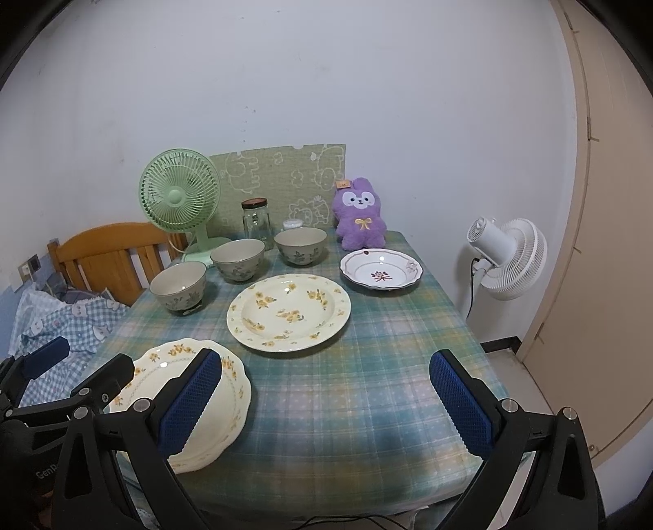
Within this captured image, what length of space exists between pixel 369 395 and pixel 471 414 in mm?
249

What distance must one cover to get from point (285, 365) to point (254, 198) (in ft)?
1.669

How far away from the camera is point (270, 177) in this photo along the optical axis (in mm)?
709

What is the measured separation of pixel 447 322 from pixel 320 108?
64.5 cm

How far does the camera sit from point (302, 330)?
0.393 meters

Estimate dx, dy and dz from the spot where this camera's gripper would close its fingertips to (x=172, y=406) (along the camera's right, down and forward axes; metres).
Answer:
(-0.051, 0.005, -0.065)

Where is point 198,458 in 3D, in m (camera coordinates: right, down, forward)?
(-0.133, 0.188, 0.189)

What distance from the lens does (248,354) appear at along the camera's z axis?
1.183 feet

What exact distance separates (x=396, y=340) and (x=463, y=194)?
2.107ft

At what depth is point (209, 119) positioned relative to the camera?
59.5 centimetres

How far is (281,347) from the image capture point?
329mm

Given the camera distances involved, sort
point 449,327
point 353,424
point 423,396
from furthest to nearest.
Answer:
point 449,327, point 423,396, point 353,424

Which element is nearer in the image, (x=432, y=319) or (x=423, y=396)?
(x=423, y=396)

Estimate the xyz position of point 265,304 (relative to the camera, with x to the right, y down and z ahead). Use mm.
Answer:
(-110, 46, 454)

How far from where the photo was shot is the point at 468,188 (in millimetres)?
723

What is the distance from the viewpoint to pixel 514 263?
605 mm

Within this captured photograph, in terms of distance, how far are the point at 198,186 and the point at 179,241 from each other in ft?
1.132

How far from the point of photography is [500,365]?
3.570 feet

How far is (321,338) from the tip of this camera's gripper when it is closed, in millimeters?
217

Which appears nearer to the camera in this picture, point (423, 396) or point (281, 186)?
point (423, 396)

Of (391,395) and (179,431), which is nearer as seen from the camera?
(179,431)

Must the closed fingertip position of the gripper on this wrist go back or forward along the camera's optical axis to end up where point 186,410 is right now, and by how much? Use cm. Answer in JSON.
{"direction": "back", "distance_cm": 5.9}

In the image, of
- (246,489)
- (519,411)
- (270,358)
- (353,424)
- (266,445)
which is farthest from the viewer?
(270,358)

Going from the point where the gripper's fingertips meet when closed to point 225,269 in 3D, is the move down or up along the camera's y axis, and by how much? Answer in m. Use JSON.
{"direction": "up", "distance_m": 0.057}

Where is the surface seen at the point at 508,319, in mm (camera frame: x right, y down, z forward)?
(968, 208, 1057)

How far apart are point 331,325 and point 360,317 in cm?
8.5

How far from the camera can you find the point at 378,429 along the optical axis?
0.251 metres
